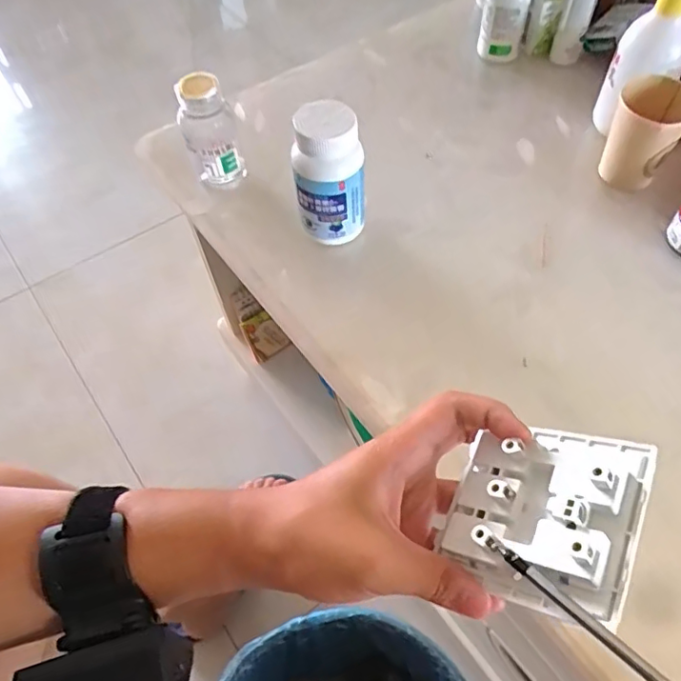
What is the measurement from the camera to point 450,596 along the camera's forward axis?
232mm

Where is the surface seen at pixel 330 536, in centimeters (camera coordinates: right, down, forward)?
(-0.4, 8.3, 23.2)

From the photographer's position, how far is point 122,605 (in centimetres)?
24.8

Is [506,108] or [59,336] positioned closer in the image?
[506,108]

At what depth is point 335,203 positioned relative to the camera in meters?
0.49

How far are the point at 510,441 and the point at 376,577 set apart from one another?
85mm

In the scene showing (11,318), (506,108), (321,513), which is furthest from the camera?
(11,318)

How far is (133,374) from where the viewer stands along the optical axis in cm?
97.2

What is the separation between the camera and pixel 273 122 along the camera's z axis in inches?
24.61

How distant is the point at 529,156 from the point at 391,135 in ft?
0.49

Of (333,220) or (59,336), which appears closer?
(333,220)

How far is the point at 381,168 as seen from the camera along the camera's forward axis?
581 millimetres

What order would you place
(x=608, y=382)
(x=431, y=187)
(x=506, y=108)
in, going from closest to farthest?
(x=608, y=382), (x=431, y=187), (x=506, y=108)

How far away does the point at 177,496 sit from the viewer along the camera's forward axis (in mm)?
265

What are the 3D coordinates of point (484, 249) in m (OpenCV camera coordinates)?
(0.131, -0.082, 0.512)

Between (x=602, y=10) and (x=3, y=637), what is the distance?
79.6cm

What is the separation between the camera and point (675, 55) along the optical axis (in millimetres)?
526

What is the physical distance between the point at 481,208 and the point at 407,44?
285mm

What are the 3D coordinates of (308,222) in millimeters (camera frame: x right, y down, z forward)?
(-28, -104, 512)

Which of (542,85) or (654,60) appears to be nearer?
(654,60)

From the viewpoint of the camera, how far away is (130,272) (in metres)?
1.04

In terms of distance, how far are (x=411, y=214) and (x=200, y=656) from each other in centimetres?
60.7

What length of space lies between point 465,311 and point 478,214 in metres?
0.12
